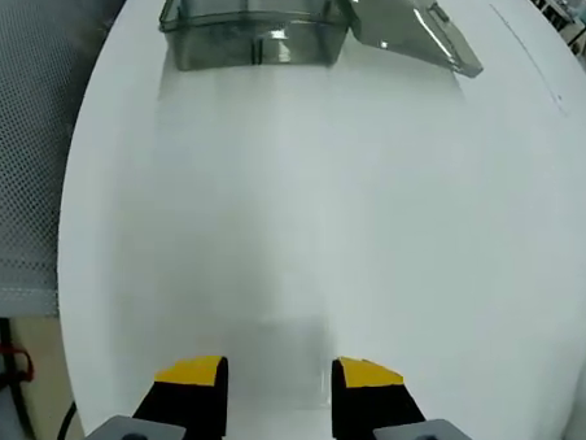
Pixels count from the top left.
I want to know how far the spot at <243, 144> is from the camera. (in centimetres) about 15.0 cm
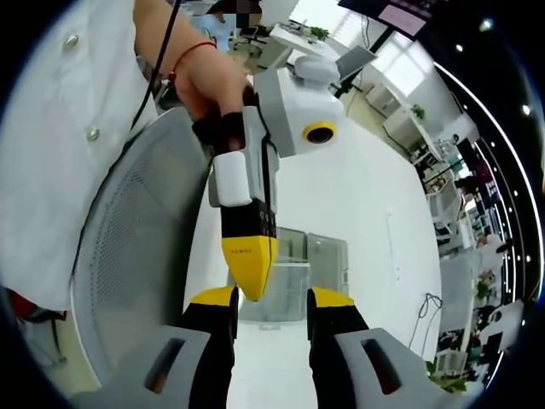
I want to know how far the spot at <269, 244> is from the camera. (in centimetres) about 10.6 cm
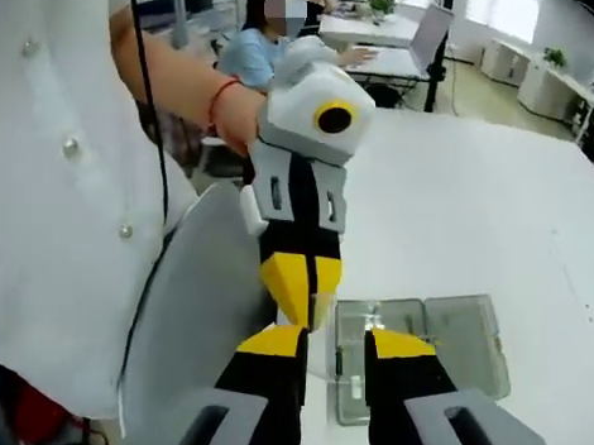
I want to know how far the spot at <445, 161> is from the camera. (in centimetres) about 55.7 cm
